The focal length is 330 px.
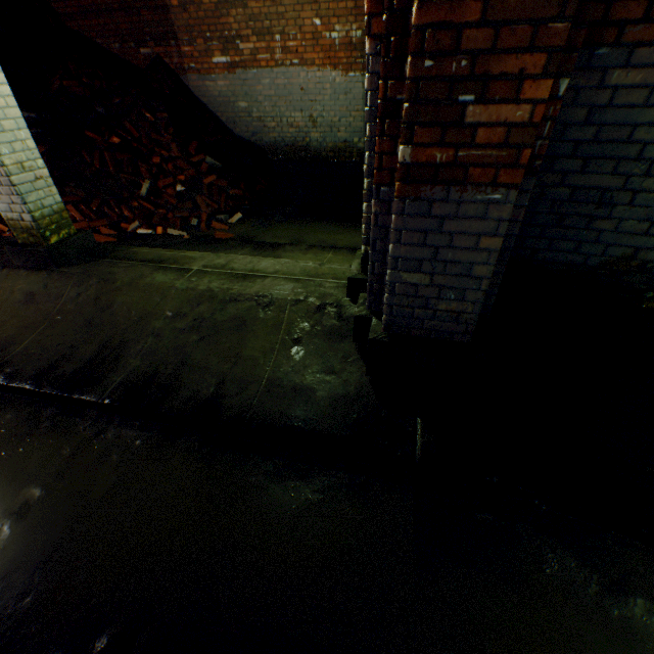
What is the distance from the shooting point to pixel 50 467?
91.9 inches

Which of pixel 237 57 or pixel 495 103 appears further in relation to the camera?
pixel 237 57

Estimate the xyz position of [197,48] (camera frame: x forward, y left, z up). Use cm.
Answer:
(646, 255, 550)

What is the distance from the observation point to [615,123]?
6.56ft

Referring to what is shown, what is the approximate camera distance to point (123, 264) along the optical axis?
3.85 meters

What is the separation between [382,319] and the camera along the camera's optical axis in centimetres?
248

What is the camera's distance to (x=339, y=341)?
2922 mm

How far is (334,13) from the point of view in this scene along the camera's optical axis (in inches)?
224

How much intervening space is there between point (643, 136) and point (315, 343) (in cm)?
259

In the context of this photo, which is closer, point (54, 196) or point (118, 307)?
point (118, 307)

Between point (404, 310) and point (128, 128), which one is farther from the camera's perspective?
point (128, 128)

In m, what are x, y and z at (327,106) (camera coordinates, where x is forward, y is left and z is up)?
(6.59, -0.01, 4.44)

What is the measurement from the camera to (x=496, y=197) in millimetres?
1821

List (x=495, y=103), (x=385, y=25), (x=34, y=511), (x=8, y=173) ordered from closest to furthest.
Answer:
(x=495, y=103) → (x=385, y=25) → (x=34, y=511) → (x=8, y=173)

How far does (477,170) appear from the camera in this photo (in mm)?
1763

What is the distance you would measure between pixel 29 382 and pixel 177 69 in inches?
277

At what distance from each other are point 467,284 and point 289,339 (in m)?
1.56

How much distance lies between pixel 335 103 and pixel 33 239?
5678mm

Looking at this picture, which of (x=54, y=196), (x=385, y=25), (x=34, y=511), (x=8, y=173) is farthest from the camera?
(x=54, y=196)

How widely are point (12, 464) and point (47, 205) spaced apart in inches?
112

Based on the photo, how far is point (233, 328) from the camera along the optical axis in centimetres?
311

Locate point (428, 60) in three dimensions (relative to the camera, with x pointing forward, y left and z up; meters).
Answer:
(1.54, -0.48, 1.26)

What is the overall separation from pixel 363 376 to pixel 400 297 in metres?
0.76
